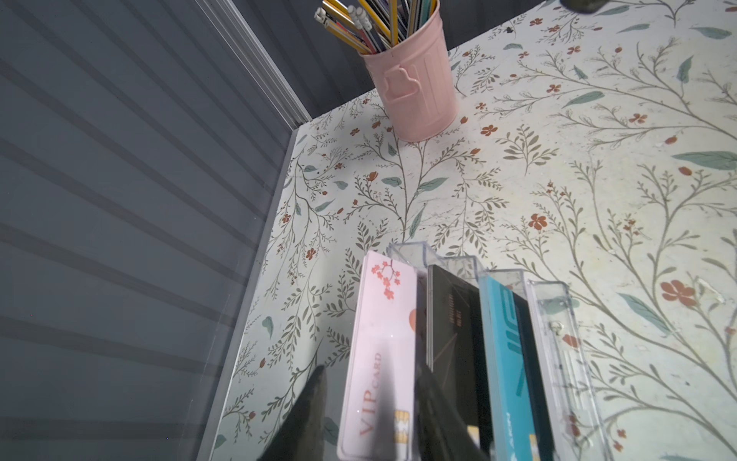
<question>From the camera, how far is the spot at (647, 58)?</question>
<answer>25.6 centimeters or so.</answer>
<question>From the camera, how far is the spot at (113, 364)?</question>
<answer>23.8 centimeters or so.</answer>
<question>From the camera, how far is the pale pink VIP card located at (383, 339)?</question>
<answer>12.6 centimeters or so.</answer>
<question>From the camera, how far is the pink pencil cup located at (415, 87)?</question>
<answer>28.7 centimeters or so.</answer>
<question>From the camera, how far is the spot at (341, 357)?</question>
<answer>24.3 centimeters or so.</answer>
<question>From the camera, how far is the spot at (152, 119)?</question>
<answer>31.6 centimeters or so.</answer>
